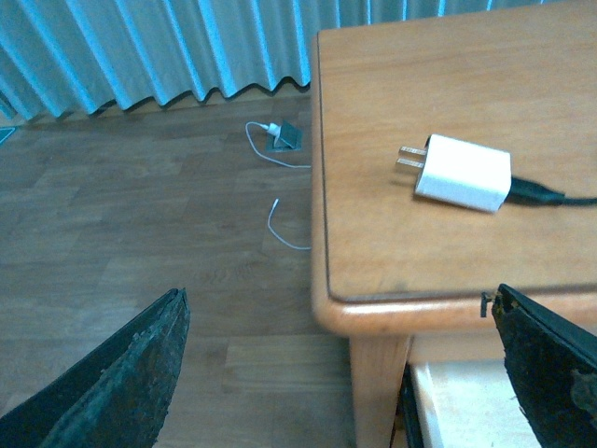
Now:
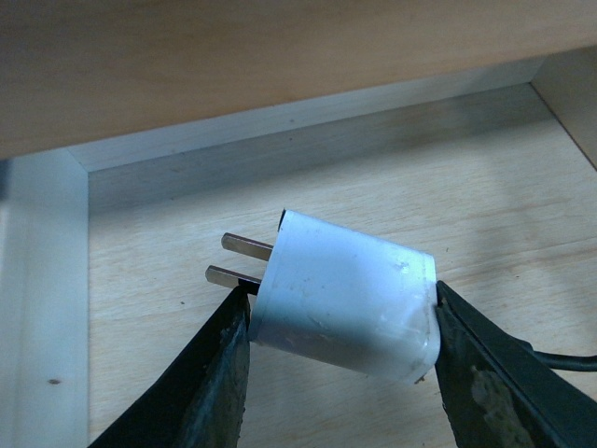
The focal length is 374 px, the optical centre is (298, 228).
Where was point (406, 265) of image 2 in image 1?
moved
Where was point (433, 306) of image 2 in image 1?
on the gripper
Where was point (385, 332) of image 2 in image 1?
moved
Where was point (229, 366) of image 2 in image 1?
on the gripper
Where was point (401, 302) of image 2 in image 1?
moved
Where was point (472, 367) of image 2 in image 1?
on the gripper
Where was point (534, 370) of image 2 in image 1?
on the gripper
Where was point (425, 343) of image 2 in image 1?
moved
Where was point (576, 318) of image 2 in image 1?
out of view
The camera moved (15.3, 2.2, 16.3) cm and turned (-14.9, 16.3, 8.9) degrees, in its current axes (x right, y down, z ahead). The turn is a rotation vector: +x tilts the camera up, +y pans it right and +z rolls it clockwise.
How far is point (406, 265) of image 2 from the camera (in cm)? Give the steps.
Match in image 1: it moved, so can't triangulate
Depth by eye ~ 9.7 cm
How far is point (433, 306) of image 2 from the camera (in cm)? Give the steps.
Match in image 1: it moves with the camera, so can't triangulate
Depth by eye ~ 9.1 cm
